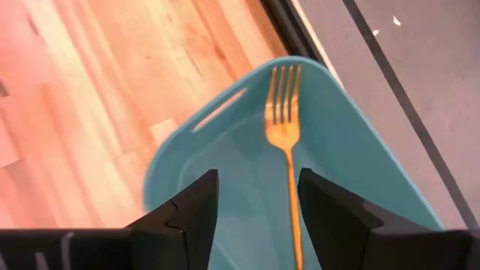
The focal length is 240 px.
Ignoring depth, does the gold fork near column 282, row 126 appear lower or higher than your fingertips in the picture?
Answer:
higher
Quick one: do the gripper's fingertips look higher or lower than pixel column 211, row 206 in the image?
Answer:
higher
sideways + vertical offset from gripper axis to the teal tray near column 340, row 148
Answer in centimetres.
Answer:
right: 7.7 / down: 2.8
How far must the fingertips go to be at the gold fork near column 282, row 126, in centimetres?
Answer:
9.3
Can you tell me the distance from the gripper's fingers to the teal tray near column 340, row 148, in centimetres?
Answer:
12.7
